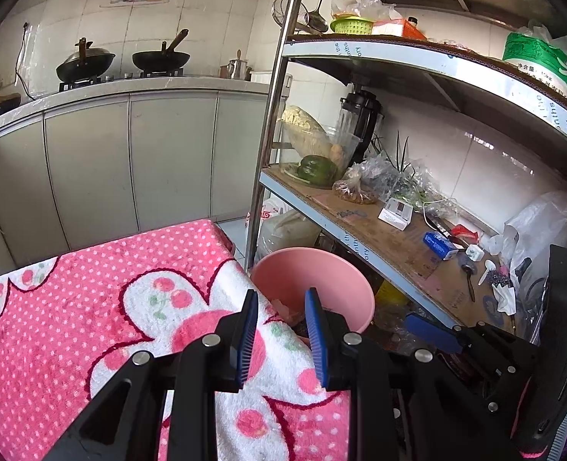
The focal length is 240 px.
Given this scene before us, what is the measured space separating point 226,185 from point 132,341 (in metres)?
1.053

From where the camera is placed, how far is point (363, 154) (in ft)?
2.158

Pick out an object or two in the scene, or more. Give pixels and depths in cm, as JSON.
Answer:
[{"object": "pink polka-dot towel", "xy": [94, 302], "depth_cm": 23.6}, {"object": "pink bucket", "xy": [315, 268], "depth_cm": 50.0}]

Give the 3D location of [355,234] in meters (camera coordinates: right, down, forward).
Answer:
(0.146, 0.008, 0.464)

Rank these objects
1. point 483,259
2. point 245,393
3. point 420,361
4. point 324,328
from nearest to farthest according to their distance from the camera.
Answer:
1. point 420,361
2. point 324,328
3. point 245,393
4. point 483,259

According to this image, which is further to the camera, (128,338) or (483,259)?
(483,259)

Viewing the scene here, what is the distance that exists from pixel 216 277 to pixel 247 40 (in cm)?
166.7

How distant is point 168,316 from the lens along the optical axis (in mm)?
260

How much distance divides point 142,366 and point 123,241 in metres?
0.351

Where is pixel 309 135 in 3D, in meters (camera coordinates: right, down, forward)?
(0.072, -0.259, 0.605)

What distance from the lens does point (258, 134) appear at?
3.730 feet

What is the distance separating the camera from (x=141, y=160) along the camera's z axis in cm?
84.8

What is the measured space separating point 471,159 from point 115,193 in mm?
1343

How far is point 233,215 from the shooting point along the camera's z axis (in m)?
1.342

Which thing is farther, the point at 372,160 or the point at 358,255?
the point at 372,160

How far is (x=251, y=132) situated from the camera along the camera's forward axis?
1108 millimetres

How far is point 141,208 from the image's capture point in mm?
962

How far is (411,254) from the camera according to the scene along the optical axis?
41.6 centimetres
